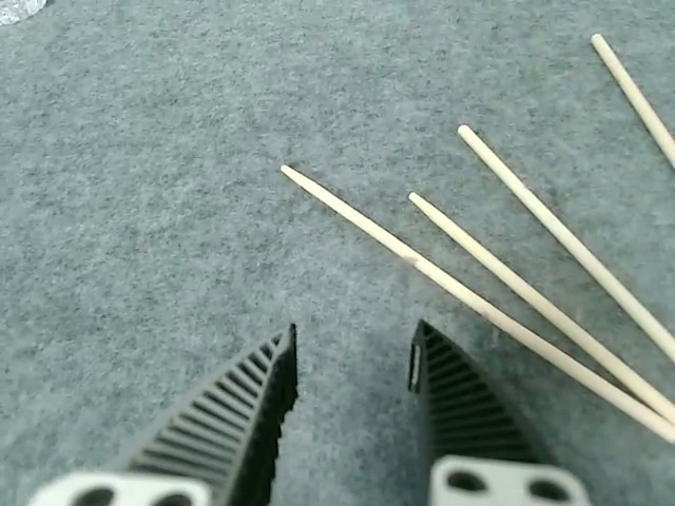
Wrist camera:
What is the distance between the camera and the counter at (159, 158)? roughly 10.2in
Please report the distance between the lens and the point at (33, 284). roughly 9.0in
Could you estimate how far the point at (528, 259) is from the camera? roughly 8.0in
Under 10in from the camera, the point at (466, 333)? yes
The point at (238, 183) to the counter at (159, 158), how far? roughly 2.0in
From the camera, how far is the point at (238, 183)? roughly 9.6in
